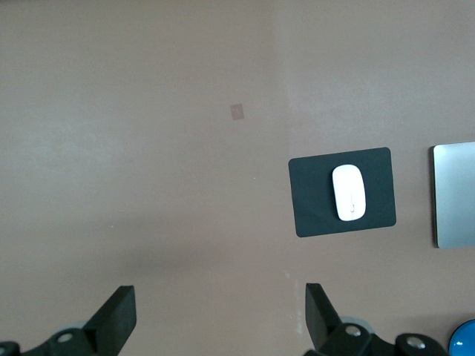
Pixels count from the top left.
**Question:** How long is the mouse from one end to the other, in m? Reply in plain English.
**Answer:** It's about 0.111 m long.

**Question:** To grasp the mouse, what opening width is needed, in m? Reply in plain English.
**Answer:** About 0.058 m across.

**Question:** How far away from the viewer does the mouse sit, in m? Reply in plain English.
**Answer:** About 0.563 m.

